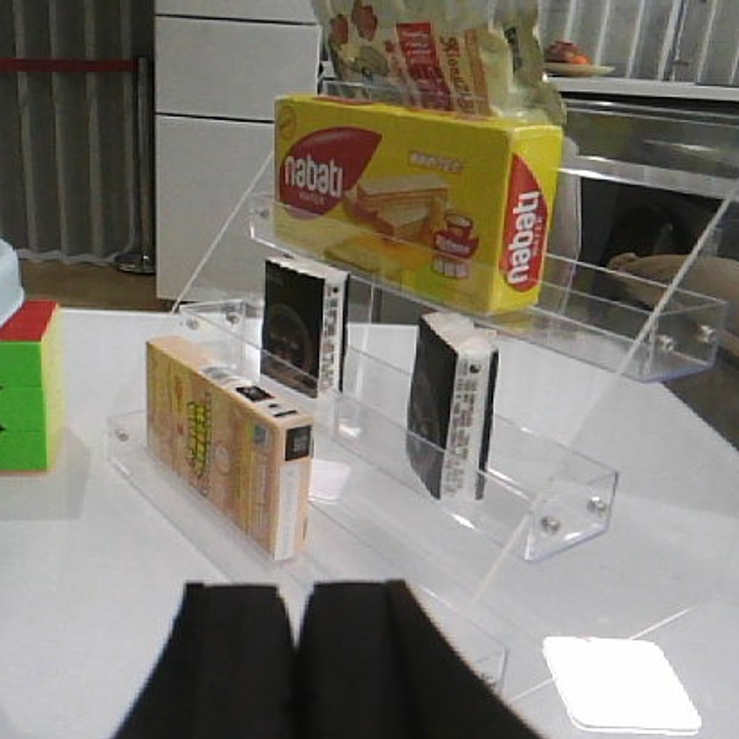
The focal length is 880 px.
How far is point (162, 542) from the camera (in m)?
0.508
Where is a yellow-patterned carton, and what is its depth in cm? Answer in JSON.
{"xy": [431, 201], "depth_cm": 45.7}
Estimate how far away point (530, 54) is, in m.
0.466
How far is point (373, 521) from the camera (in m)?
0.540
